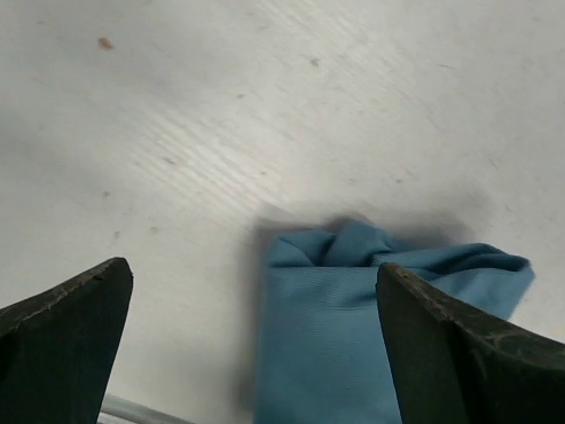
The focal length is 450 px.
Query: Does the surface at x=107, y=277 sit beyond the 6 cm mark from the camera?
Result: yes
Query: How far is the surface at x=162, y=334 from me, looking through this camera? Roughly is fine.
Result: 30 cm
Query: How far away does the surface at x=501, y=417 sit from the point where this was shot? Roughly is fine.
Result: 7 cm
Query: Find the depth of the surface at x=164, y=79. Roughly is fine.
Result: 23 cm
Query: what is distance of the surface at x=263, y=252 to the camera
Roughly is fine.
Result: 29 cm
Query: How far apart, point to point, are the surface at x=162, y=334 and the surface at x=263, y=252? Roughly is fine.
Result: 9 cm
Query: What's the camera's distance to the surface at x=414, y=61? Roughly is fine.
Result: 25 cm
